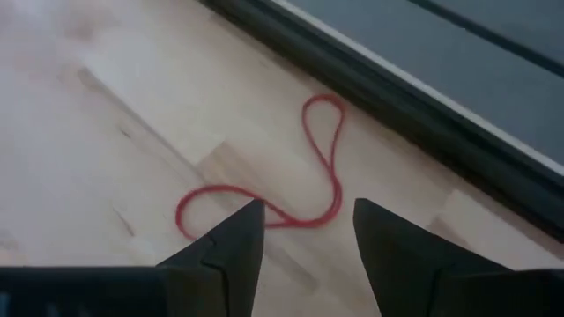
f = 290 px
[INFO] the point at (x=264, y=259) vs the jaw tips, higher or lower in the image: lower
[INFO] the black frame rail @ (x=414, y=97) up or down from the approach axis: up
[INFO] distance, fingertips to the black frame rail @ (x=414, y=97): 10.1 cm
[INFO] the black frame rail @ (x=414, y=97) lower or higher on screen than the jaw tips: higher
